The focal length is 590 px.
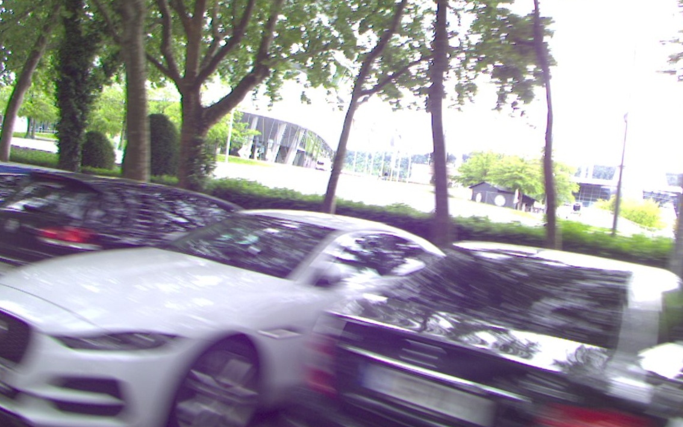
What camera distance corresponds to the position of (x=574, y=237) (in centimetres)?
1475

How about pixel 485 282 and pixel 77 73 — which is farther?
pixel 77 73

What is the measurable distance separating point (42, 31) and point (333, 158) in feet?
64.2

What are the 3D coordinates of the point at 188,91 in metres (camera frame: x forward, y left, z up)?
(21.17, 5.22, 4.06)

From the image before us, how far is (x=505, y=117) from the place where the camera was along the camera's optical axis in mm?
19252

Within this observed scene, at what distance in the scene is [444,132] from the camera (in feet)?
27.7

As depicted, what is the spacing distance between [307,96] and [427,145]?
14492mm

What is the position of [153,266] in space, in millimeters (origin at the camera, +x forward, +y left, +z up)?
(3943, 1184, -324)

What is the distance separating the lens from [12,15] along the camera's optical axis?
111 ft

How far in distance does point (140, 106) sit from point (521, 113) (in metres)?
11.8

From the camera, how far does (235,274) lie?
3990mm

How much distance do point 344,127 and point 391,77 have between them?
6.76 ft

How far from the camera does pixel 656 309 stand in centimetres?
295

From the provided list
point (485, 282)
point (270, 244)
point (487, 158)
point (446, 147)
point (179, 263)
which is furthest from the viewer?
point (487, 158)

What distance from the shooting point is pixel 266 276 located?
13.3 feet

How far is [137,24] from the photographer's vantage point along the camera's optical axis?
39.2 ft

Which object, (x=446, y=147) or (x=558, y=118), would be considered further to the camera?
(x=558, y=118)

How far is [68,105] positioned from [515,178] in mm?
56050

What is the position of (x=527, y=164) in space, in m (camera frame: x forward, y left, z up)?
(70.40, -22.78, 5.71)

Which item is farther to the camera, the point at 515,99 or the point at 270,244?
the point at 515,99

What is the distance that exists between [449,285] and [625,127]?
14184 millimetres

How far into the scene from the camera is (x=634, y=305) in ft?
9.36

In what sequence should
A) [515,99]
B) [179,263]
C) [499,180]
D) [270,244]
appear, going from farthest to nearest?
[499,180], [515,99], [270,244], [179,263]
